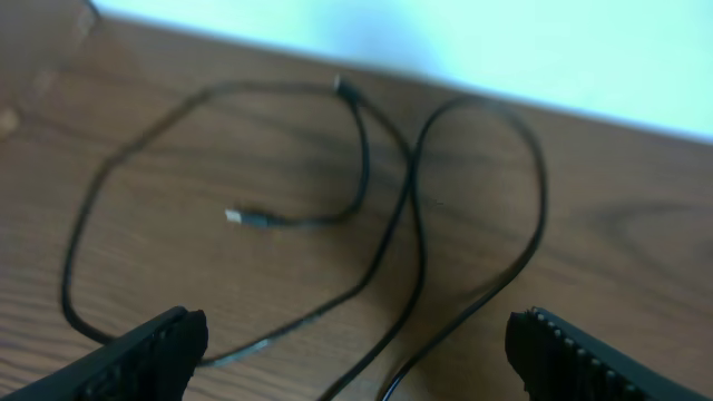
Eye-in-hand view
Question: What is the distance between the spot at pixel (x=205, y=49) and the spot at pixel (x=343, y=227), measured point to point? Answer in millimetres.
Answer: 234 mm.

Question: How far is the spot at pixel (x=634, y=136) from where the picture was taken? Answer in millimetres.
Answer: 312 mm.

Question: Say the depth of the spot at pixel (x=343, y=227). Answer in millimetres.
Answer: 287 mm.

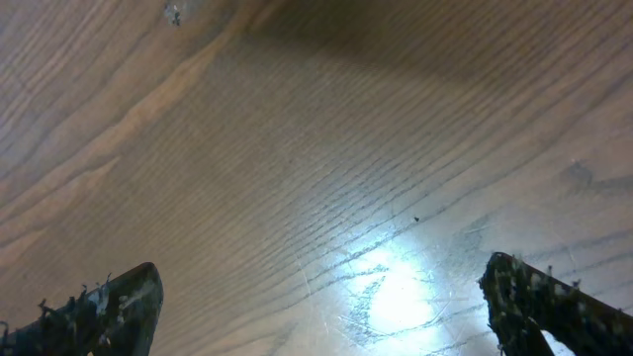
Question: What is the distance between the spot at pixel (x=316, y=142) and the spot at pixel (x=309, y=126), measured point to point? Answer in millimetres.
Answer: 12 mm.

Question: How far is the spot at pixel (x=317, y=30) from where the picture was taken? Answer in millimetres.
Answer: 195 mm.

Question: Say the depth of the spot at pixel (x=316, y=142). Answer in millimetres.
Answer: 211 mm.

